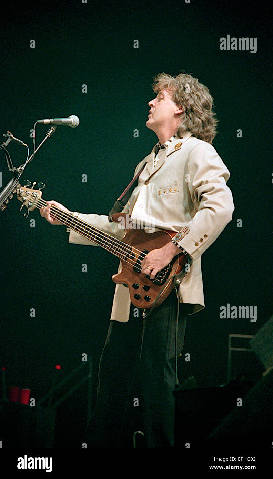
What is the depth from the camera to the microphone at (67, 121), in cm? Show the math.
Opposite edges: (36, 121), (79, 121)
True size parallel to the image plane ≈ 26.0 cm
Apparent size = 79 − 36 = 43 px
Focal length ≈ 440 px
Depth = focal length × true size / apparent size = 440 × 26.0 / 43 = 266.0 cm
